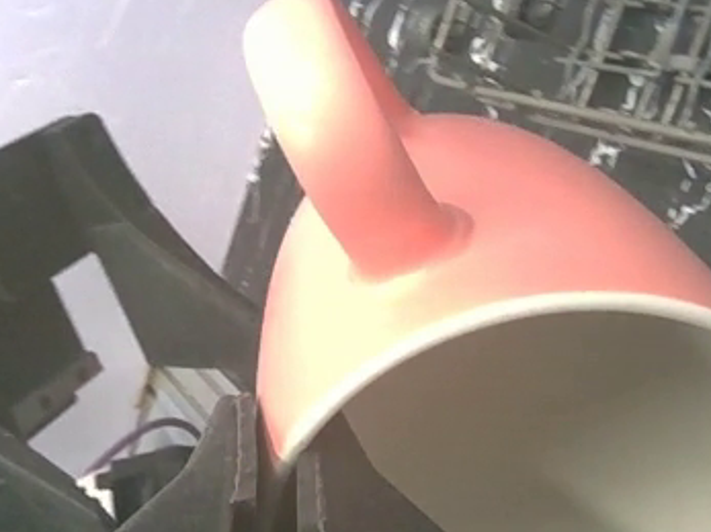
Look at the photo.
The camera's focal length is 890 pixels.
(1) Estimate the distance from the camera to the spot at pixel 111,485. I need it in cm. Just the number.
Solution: 55.1
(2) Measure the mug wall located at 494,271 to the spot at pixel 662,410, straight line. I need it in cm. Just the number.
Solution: 6.0
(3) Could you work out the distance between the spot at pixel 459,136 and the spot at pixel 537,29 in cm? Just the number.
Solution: 42.8
